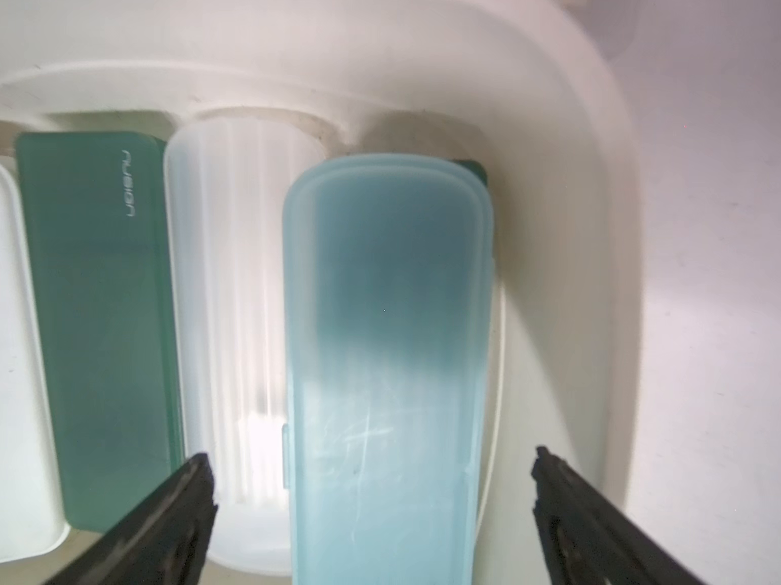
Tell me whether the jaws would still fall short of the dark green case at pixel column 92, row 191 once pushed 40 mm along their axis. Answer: Yes
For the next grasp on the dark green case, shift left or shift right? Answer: Left
